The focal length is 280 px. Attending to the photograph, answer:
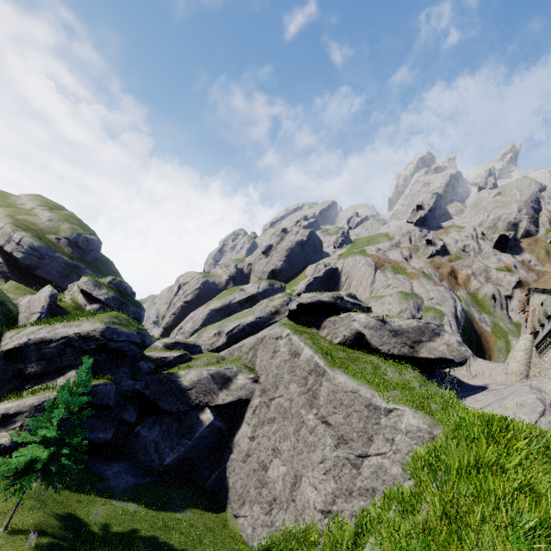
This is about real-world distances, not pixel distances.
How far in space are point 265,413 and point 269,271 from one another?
1884 inches

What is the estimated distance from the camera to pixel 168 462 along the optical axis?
2720 centimetres

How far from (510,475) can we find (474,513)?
1.61 m

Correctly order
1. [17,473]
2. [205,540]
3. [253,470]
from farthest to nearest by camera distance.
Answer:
1. [253,470]
2. [205,540]
3. [17,473]

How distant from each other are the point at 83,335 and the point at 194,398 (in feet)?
40.9

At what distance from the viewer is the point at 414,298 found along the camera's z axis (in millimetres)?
44594

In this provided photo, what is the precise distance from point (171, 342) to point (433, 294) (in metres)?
42.7

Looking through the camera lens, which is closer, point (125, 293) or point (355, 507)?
point (355, 507)

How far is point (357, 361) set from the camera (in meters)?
26.3

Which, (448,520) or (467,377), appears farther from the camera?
(467,377)

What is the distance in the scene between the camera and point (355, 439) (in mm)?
18781

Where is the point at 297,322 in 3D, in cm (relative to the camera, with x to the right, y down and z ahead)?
(277, 592, 3475)

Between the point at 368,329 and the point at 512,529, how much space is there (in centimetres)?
2409

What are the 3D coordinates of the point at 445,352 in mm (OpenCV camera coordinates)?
(18082, 8194, 29297)

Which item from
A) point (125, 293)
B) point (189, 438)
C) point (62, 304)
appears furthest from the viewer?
point (125, 293)

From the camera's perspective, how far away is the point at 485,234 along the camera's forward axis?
247ft

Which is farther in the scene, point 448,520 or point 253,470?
point 253,470

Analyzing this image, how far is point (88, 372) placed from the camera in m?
19.2

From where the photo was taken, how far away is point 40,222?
168ft

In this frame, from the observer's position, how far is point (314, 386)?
23.5m

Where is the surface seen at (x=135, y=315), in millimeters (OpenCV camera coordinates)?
(-19027, 5445, 37469)

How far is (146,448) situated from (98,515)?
7736 mm

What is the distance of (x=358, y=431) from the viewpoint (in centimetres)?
1886
